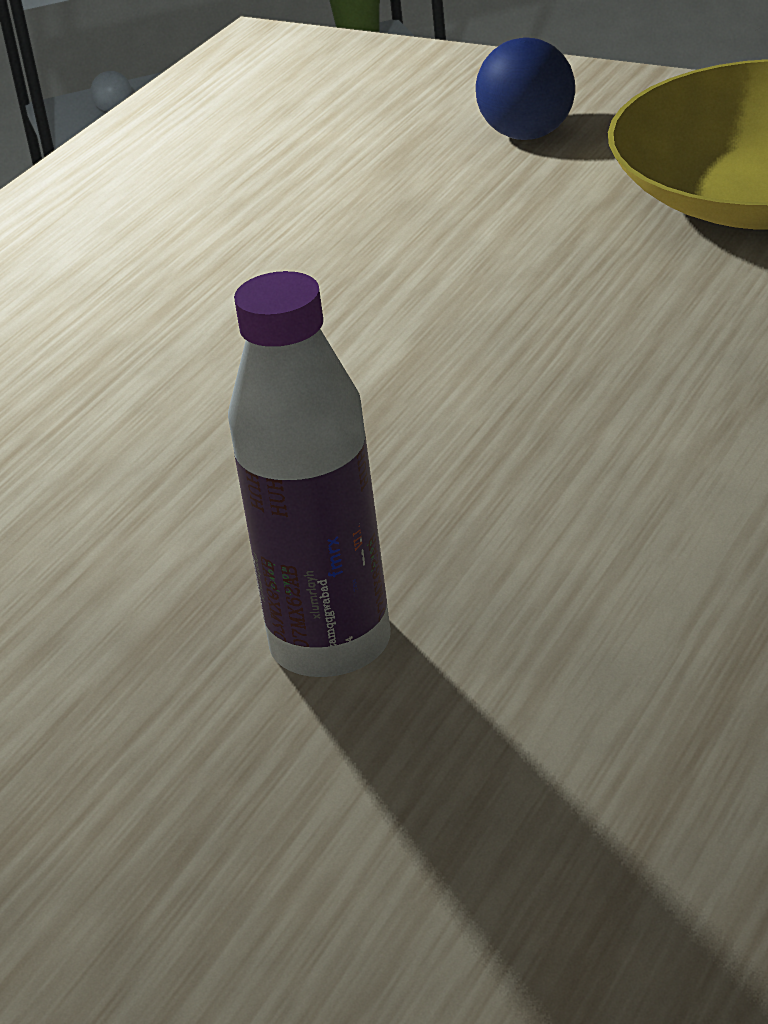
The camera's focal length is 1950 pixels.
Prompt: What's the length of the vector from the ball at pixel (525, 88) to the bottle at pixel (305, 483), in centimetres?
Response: 45.3 cm

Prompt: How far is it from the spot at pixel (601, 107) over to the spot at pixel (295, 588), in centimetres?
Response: 51.7 cm

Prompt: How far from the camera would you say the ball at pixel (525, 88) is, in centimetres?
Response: 107.9 cm

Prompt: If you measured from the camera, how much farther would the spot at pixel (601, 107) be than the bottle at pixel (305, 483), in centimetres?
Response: 44.2 cm

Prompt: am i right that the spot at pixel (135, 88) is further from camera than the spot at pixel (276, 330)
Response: yes

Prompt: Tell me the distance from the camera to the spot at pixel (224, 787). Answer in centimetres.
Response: 71.0 cm

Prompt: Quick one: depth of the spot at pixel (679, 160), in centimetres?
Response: 106.0 cm

